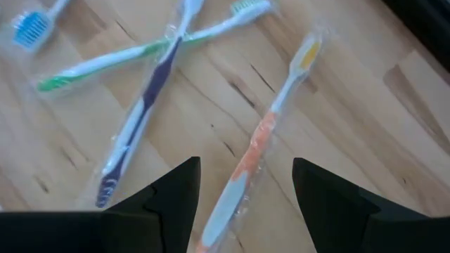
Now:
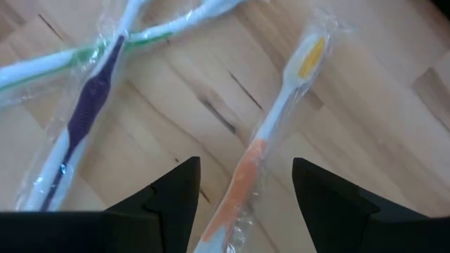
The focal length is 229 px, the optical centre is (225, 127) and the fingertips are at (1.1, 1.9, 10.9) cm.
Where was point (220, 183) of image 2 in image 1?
[242, 143]
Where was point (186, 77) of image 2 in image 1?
[220, 68]
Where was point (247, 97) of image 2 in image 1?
[263, 82]
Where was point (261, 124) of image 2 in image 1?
[272, 102]
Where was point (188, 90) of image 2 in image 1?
[221, 77]
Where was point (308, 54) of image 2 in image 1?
[307, 52]
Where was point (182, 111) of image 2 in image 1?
[216, 91]
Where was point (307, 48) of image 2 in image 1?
[307, 48]
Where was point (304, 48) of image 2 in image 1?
[305, 48]
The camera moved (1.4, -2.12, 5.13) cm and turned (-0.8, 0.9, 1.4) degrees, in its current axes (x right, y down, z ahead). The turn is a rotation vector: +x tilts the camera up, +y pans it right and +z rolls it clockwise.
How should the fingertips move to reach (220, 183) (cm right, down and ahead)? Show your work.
Match in image 1: (242, 143)
Lens distortion: small
Corrected for the turn = (242, 143) rotated by (0.8, -0.9, -1.4) degrees = (239, 139)
Shift in y = 139 - 183 = -44 px
Pixels from centre = 139 - 127 = 12 px
Depth = (focal length * move down - pixels from centre * move ahead) / shift = (229 * (-2.12) - 12 * 5.13) / (-44) = (-485.48 - 61.56) / (-44) = -547.04 / (-44) = 12.4 cm
Right of the camera = (x - centre x) * depth / focal length = (220 - 225) * 12.4 / 229 = -0.3 cm
Down from the camera = (y - centre y) * depth / focal length = (183 - 127) * 12.4 / 229 = 3.0 cm
From the fingertips = (right, down, depth) - fingertips = (-0.3, 3.0, 12.4) - (1.1, 1.9, 10.9) = (-1.4, 1.1, 1.5) cm
Would the fingertips close on that exact spot? maybe
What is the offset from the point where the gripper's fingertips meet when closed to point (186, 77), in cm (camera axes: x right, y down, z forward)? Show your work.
Match in image 1: (220, 68)
Lens distortion: small
Corrected for the turn = (220, 68) rotated by (0.8, -0.9, -1.4) degrees = (215, 65)
Shift in x = 215 - 186 = 29 px
Pixels from centre = 215 - 225 = -10 px
Depth = (focal length * move right - pixels from centre * move ahead) / shift = (229 * 1.4 - (-10) * 5.13) / 29 = (320.6 - (-51.3)) / 29 = 371.9 / 29 = 12.8 cm
Right of the camera = (x - centre x) * depth / focal length = (186 - 225) * 12.8 / 229 = -2.2 cm
Down from the camera = (y - centre y) * depth / focal length = (77 - 127) * 12.8 / 229 = -2.8 cm
From the fingertips = (right, down, depth) - fingertips = (-2.2, -2.8, 12.8) - (1.1, 1.9, 10.9) = (-3.3, -4.7, 1.9) cm
Would the fingertips close on that exact spot? no
